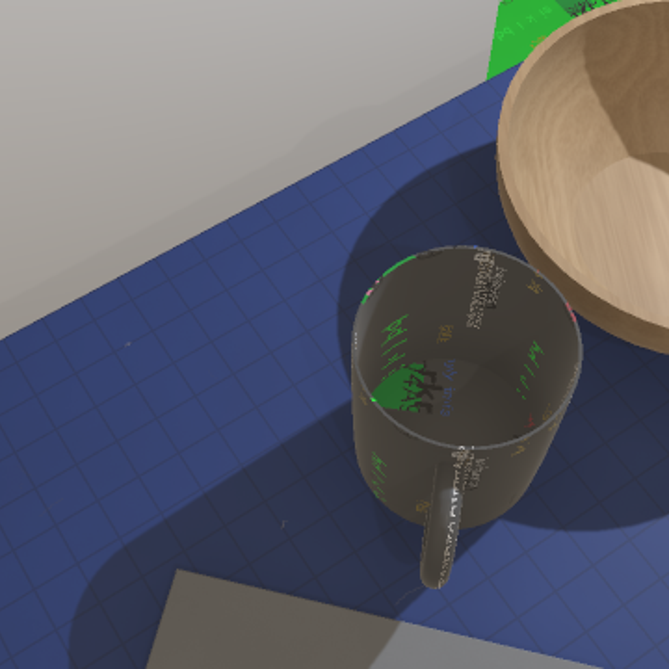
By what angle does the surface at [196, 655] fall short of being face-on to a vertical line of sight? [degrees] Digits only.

0

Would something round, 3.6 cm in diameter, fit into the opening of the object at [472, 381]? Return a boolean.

true

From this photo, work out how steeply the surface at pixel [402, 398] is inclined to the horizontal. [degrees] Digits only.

0

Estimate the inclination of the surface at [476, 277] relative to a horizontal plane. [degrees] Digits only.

90

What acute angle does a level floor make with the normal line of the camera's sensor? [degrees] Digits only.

62

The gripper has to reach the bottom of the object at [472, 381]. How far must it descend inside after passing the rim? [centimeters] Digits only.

8.2

